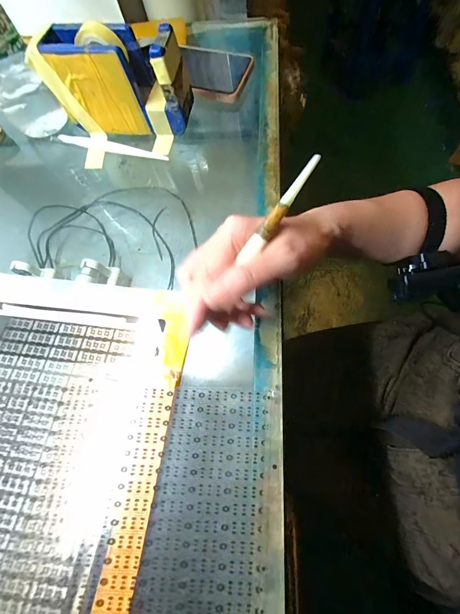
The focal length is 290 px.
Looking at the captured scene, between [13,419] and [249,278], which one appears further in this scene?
[13,419]

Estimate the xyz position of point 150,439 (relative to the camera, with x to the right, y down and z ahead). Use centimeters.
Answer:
(-5.4, 9.5, 21.6)

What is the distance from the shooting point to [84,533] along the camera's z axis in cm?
20.0

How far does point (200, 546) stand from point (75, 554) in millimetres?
79

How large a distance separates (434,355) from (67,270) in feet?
1.82

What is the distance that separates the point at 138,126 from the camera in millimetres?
344

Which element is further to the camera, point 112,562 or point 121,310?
point 121,310

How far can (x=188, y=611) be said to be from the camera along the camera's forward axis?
17.8cm

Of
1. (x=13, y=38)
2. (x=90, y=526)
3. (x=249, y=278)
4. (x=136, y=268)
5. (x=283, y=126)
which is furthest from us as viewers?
(x=136, y=268)

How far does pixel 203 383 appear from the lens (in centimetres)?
22.5

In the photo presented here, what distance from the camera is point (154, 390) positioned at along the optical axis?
8.94 inches

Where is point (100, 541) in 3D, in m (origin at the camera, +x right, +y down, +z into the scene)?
(-0.080, 0.151, 0.197)

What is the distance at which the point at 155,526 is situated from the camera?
0.644ft

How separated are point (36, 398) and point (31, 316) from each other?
2.82 inches

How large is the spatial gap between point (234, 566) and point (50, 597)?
0.369ft

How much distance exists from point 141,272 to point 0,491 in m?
0.32

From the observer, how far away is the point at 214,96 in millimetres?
360

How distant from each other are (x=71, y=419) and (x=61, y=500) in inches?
2.00

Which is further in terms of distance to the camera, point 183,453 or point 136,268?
point 136,268

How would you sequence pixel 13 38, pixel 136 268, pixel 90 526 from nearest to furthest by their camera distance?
pixel 90 526, pixel 13 38, pixel 136 268

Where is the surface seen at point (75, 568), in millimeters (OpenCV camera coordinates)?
(-94, 164, 194)

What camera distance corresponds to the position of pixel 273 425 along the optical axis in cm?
21.4

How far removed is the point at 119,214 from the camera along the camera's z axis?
54.3cm
